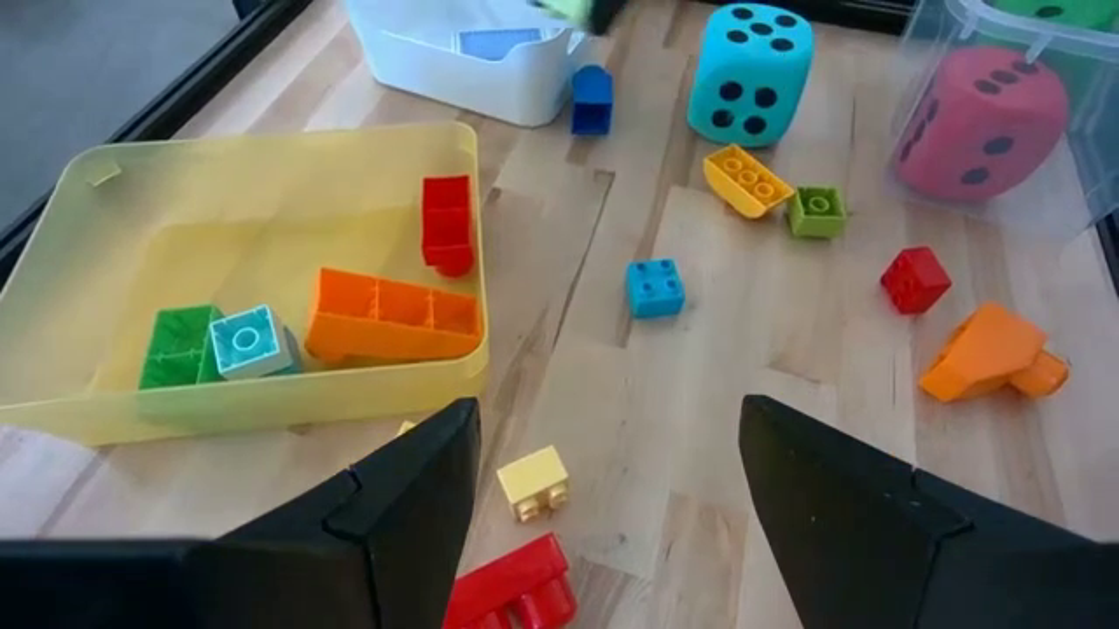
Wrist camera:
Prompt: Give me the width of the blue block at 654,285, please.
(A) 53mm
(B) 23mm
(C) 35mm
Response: (C)

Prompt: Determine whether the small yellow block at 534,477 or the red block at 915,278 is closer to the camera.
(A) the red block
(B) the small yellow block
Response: (B)

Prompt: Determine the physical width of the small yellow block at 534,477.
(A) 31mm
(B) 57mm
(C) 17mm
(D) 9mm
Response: (A)

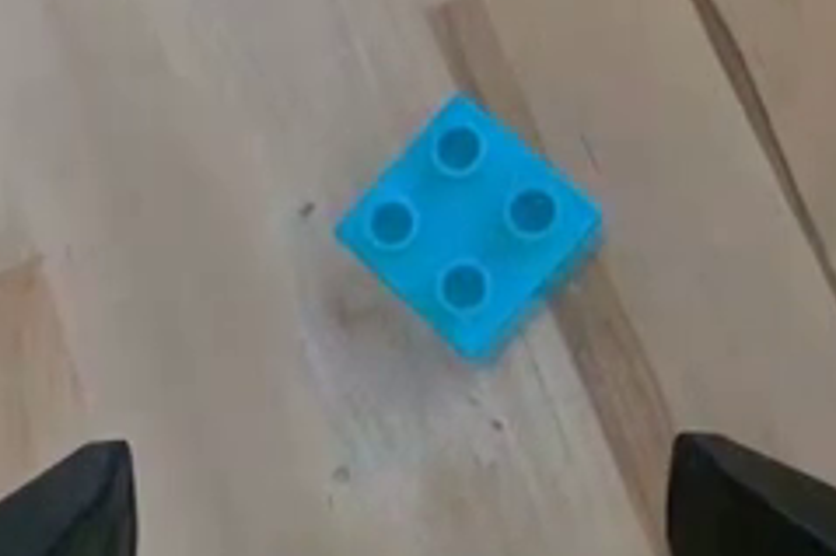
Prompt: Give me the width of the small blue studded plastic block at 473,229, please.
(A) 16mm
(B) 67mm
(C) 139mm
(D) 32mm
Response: (D)

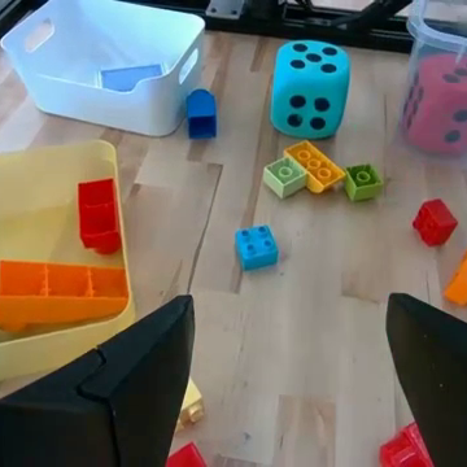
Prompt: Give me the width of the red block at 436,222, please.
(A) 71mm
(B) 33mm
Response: (B)

